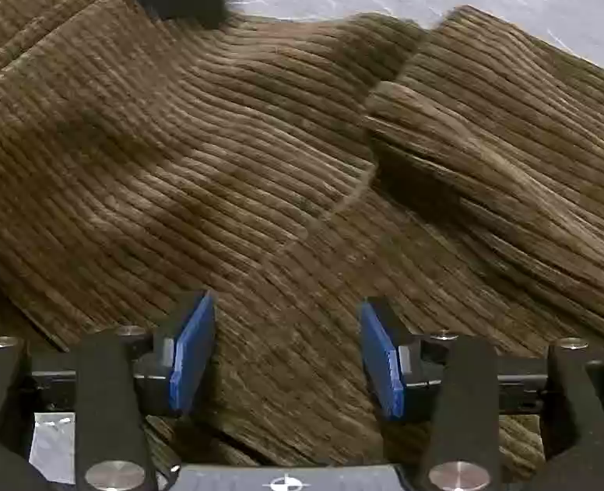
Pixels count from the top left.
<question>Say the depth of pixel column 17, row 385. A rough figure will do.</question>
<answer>Around 8 cm.</answer>
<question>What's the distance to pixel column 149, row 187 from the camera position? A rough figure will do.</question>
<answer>Around 23 cm.</answer>
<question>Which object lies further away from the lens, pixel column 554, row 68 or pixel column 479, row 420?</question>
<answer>Pixel column 554, row 68.</answer>
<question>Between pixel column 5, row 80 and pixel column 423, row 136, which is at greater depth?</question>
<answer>Pixel column 5, row 80.</answer>
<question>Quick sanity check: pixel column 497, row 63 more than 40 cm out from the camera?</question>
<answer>No.</answer>
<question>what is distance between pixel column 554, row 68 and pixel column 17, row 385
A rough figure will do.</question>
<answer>Around 22 cm.</answer>
